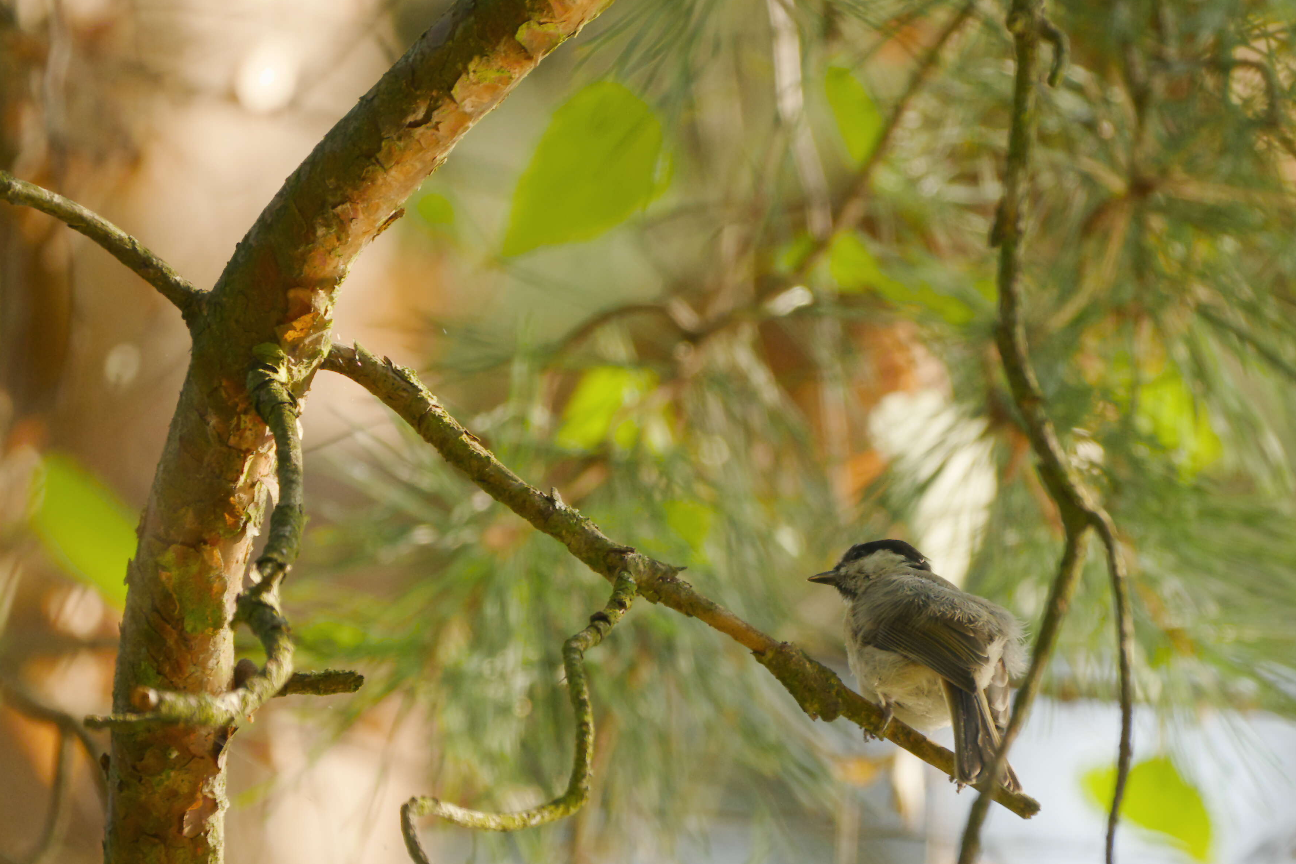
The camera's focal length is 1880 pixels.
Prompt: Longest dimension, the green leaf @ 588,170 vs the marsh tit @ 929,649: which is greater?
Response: marsh tit

